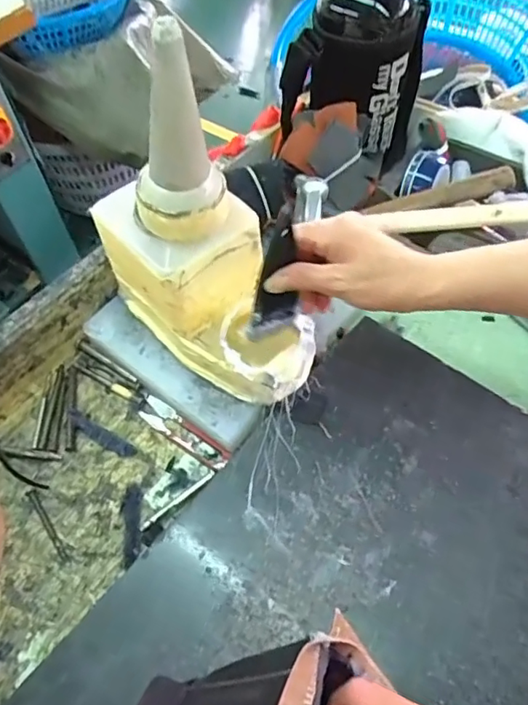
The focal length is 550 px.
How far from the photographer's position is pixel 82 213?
5.610 feet

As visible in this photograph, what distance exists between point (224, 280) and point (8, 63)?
1051 mm

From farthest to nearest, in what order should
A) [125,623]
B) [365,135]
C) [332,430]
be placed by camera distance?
1. [365,135]
2. [332,430]
3. [125,623]

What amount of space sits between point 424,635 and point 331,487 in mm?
124

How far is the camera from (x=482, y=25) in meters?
1.103

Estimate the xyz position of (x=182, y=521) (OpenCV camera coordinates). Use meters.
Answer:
(-0.067, 0.140, 0.453)

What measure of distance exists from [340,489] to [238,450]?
0.308ft

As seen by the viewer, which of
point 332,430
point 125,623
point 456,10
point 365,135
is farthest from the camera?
point 456,10

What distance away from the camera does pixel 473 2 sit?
1.087m

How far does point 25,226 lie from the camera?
1.322 meters

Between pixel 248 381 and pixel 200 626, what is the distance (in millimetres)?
192

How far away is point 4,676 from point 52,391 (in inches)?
9.72

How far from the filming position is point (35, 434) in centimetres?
52.4

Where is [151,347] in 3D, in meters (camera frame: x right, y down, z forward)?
(-0.109, -0.004, 0.534)

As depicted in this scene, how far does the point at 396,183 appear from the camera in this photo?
60.7 centimetres

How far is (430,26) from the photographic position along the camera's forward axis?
112.5 centimetres

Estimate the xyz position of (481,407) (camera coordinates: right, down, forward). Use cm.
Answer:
(19.0, 4.8, 48.7)

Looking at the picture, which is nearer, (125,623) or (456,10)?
(125,623)

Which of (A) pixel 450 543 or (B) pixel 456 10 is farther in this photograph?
(B) pixel 456 10

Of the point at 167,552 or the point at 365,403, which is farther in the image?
the point at 365,403

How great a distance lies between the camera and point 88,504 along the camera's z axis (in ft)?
1.593

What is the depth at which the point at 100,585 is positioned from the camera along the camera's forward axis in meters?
0.447

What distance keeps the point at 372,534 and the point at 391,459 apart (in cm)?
6.7
